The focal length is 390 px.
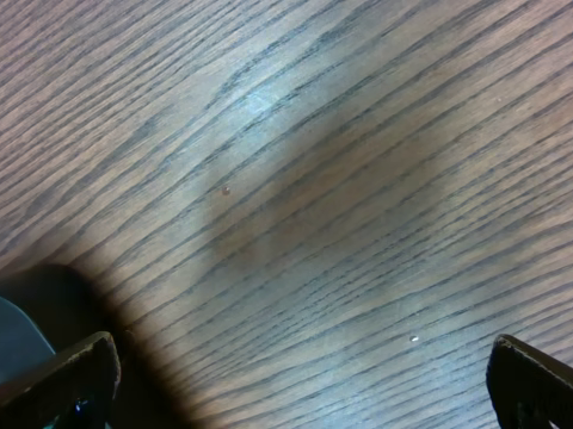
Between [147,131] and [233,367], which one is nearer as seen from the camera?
[147,131]

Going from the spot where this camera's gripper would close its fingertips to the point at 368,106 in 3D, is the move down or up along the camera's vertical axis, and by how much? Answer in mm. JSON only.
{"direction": "up", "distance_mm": 78}

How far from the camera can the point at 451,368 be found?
18.1 centimetres

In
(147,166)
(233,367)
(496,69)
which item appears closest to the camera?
(496,69)

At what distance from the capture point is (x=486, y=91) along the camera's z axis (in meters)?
0.151

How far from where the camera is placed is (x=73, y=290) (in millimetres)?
175

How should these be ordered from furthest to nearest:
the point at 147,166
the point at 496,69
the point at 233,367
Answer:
the point at 233,367 → the point at 147,166 → the point at 496,69

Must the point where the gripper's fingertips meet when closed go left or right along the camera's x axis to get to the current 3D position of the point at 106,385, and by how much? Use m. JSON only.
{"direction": "left", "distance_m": 0.046}

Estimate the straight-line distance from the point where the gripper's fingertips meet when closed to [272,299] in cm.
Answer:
8.6

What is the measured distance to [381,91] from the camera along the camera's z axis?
15.4 centimetres

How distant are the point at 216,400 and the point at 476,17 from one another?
208 millimetres

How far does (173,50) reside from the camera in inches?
6.18

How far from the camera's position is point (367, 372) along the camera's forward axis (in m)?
0.185

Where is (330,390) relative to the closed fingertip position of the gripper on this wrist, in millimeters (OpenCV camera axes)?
(18, 52, 95)

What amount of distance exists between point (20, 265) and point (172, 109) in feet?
0.348

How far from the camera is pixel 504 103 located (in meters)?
0.151

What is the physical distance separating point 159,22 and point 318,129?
0.250 feet

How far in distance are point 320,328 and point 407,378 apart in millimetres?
50

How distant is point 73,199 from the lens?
0.577ft

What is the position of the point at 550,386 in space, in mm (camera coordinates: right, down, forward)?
(49, 32, 69)

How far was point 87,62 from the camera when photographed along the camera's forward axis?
16.1cm

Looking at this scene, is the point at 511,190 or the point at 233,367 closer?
the point at 511,190

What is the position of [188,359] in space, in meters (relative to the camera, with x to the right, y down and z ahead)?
(-0.048, 0.071, 0.191)

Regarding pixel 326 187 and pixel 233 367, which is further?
pixel 233 367

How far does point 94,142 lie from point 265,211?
3.11 inches

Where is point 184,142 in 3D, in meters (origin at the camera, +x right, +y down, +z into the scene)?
(-0.043, -0.031, 0.166)

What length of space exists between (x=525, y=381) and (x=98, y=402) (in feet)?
0.304
